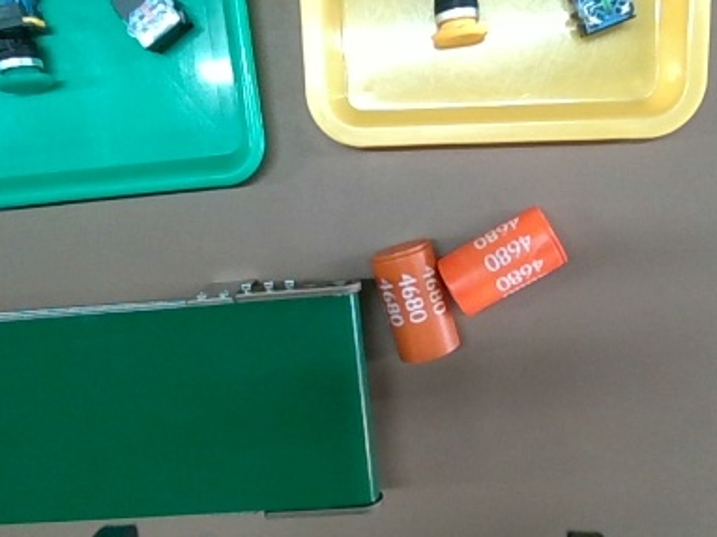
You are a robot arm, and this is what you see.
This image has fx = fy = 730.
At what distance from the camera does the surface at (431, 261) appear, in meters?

Around 0.504 meters

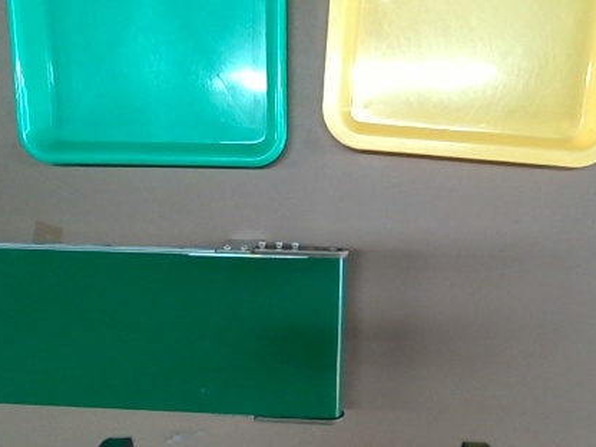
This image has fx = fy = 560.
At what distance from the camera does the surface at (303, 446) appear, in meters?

Around 0.578 meters

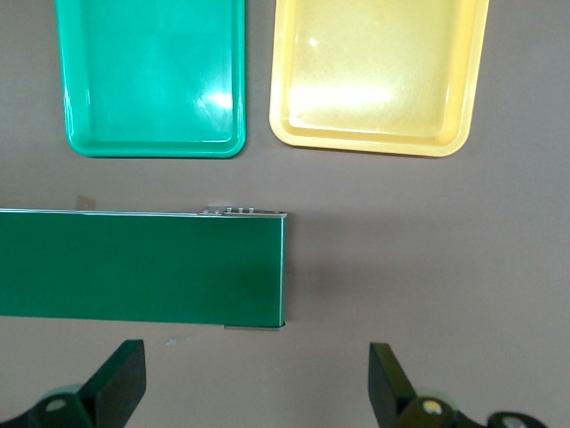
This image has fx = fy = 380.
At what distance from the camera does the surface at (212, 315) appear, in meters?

Around 0.516 meters

